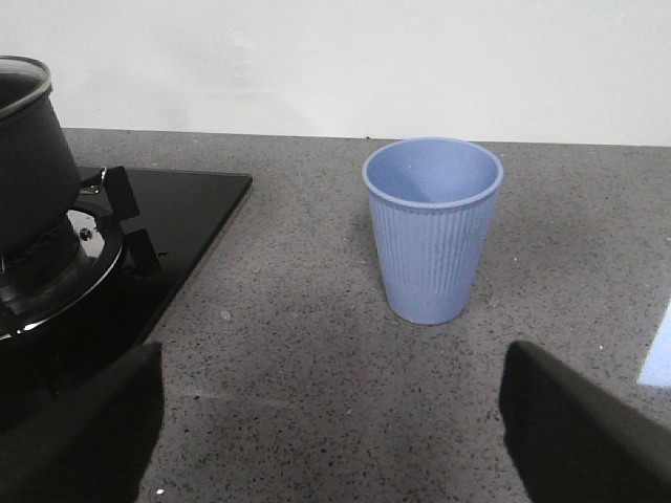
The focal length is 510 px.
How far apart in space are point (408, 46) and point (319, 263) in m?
0.243

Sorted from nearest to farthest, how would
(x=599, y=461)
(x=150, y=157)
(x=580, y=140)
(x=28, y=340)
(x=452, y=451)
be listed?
(x=599, y=461) → (x=452, y=451) → (x=28, y=340) → (x=580, y=140) → (x=150, y=157)

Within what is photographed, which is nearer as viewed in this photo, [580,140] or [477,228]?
[477,228]

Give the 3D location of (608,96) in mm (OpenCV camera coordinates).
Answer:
(257, -137, 494)

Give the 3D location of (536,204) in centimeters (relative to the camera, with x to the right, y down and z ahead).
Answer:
(17.3, -3.1, 45.2)

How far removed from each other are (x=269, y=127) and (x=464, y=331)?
0.358 meters

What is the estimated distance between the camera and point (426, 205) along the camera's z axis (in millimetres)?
271

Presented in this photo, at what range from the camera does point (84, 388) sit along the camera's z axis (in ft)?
0.283

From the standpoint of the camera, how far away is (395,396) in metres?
0.307

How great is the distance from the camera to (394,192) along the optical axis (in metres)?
0.330

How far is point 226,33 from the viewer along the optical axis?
1.762 feet

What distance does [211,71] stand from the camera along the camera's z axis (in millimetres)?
568

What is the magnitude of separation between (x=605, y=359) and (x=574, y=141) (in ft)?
0.934

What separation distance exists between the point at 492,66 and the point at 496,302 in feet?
0.836

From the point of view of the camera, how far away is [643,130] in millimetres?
508

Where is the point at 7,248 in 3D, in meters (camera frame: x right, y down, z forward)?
(-0.218, 0.005, 0.340)

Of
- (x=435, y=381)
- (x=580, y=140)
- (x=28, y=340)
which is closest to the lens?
(x=435, y=381)

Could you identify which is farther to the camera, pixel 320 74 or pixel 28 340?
pixel 320 74

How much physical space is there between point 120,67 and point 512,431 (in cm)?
61.0

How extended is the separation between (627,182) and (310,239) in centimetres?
29.0

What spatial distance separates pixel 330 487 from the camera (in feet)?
0.878

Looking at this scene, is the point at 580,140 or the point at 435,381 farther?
the point at 580,140

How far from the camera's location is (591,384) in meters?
0.089
